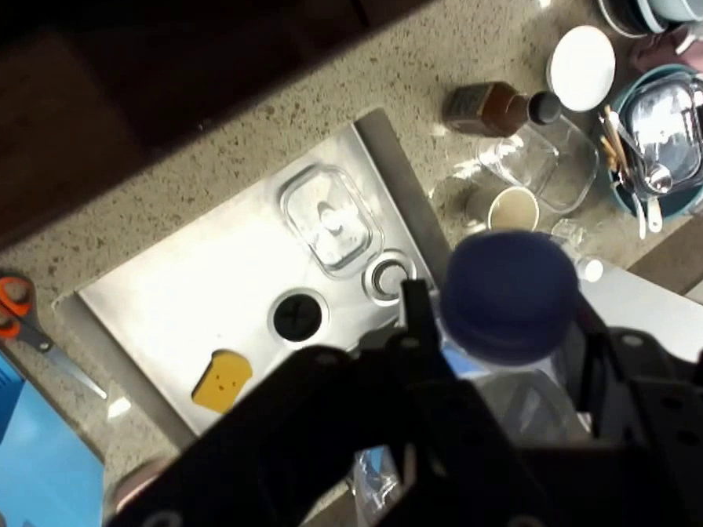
In this image, the depth of the counter at (219, 163) is roughly 78.9 cm.
Of the sink at (203, 296) and pixel (23, 65), the one nearer the lens is the sink at (203, 296).
The sink at (203, 296) and pixel (474, 272) sit about 89.2 cm from each other.
